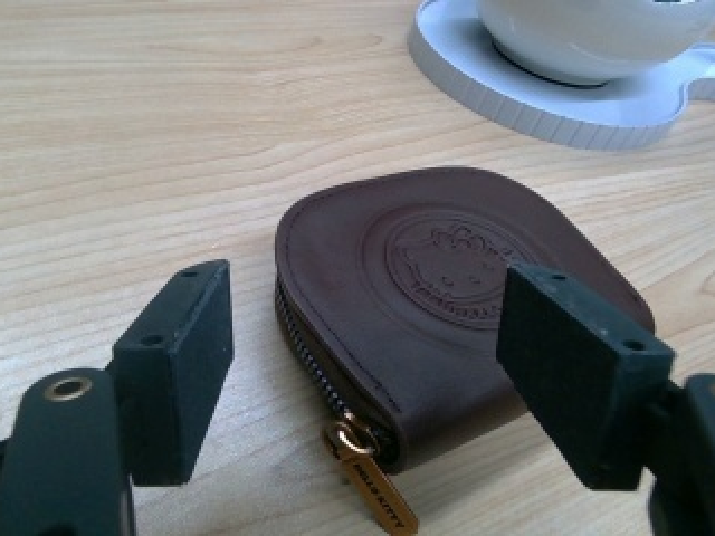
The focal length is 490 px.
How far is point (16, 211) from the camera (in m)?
0.168
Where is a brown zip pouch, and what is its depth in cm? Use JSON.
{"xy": [401, 244], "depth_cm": 14.7}
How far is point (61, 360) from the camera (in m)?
0.136
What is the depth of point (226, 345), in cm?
9.9
